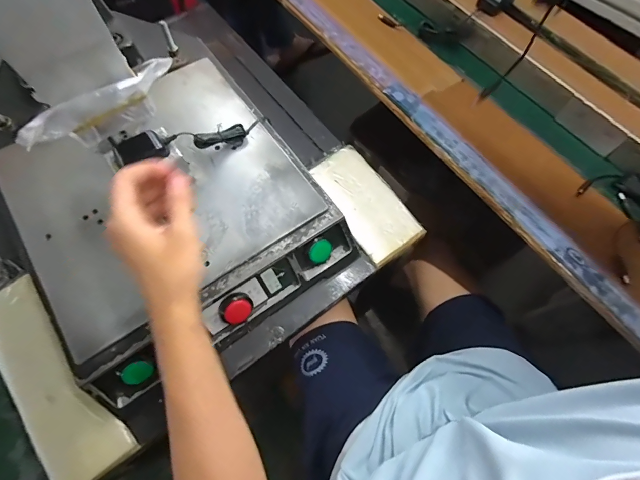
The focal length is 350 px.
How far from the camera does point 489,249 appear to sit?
0.795 metres

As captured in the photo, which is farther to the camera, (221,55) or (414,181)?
(414,181)

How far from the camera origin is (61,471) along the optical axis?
1.353 feet

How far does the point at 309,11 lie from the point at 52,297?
0.609 metres

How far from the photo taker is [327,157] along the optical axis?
2.013 feet

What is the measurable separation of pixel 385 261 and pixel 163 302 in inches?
13.42

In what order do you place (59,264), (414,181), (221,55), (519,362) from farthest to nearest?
(414,181) → (221,55) → (519,362) → (59,264)

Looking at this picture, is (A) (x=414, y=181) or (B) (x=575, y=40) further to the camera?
(A) (x=414, y=181)

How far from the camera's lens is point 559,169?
1.662 feet

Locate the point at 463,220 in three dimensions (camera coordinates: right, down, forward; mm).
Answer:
(332, -45, 806)

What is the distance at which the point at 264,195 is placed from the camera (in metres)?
0.488

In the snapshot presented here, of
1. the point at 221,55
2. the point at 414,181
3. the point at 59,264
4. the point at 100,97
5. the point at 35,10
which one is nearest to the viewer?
the point at 35,10

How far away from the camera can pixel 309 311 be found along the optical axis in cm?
51.1

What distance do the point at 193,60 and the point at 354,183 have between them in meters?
0.341

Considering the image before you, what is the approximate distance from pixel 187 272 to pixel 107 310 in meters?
0.197

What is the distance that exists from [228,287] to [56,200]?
10.81 inches

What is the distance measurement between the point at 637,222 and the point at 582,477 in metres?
0.431

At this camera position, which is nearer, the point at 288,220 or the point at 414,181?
the point at 288,220

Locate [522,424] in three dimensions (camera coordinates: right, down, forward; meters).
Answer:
(0.177, 0.160, 0.303)

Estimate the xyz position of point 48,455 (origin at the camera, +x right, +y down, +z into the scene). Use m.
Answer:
(-0.322, 0.256, 0.415)

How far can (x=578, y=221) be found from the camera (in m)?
0.478

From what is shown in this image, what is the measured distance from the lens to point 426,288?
0.705 meters

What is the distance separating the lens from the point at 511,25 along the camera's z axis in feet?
1.842
